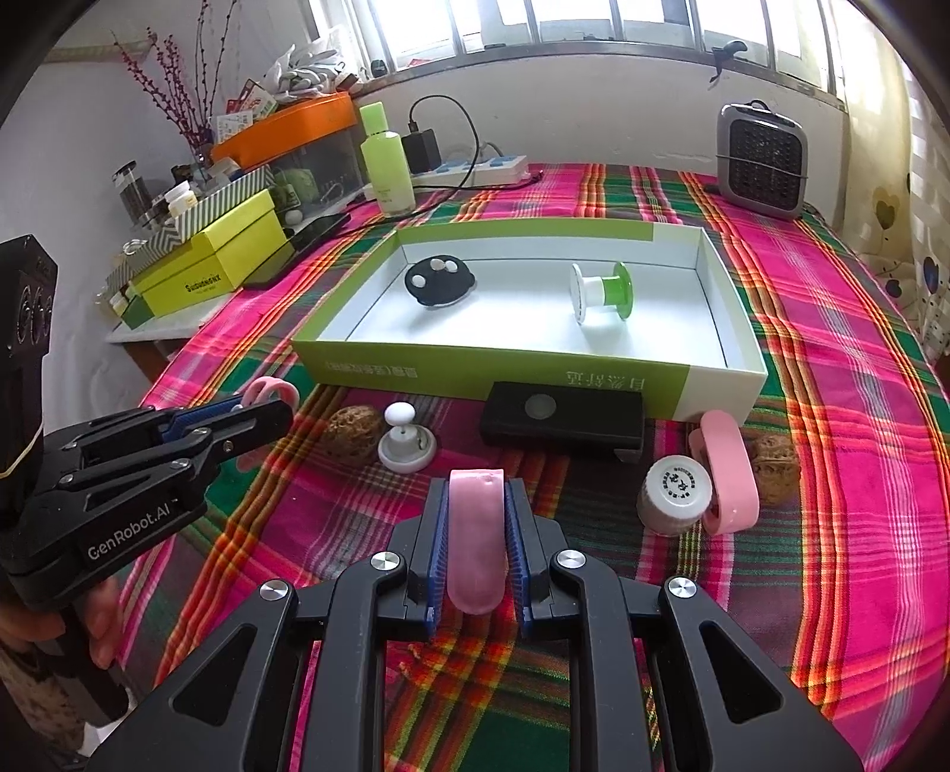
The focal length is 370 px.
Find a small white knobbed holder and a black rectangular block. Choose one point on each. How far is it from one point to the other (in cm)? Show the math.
Small white knobbed holder: pixel (407, 446), depth ≈ 15.1 cm
Black rectangular block: pixel (561, 418), depth ≈ 13.9 cm
Offset across the image ≈ 6.3 cm
Depth offset = 15.1 − 13.9 = 1.2 cm
Total distance = √(offset across the image² + depth offset²) = √(6.3² + 1.2²) = 6.4 cm
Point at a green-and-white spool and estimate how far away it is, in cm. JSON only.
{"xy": [599, 293], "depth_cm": 18.6}
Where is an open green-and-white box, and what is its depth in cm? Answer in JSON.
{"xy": [724, 380], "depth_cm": 12.1}
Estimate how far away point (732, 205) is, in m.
0.31
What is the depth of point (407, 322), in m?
0.24
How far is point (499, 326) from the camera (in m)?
0.22
